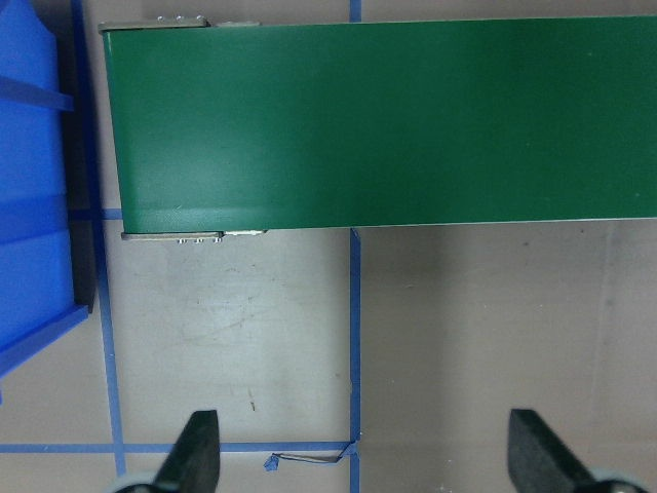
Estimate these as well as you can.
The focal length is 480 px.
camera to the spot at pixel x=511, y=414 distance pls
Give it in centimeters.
14.4 centimetres

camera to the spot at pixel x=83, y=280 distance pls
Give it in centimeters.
45.2 centimetres

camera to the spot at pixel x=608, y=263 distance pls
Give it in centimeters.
45.3 centimetres

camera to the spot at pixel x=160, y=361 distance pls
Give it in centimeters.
46.8 centimetres

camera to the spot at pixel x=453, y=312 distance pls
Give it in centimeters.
46.1 centimetres

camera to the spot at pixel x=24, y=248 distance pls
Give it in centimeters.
36.9 centimetres

